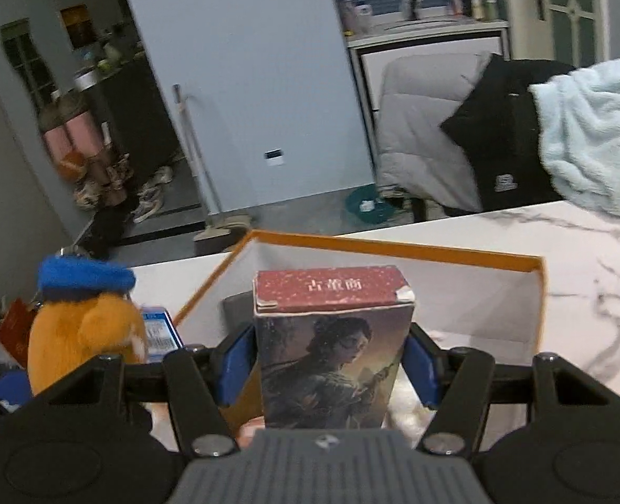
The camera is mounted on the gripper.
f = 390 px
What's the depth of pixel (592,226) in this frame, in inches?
I'd say 17.4 inches.
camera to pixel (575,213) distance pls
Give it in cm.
Depth: 47.2 centimetres.
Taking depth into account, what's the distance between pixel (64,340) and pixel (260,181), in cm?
197.5 centimetres
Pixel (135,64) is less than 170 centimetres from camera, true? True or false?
False
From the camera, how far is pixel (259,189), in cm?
About 208.4 centimetres.
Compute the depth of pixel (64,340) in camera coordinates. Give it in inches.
Approximately 5.0 inches.
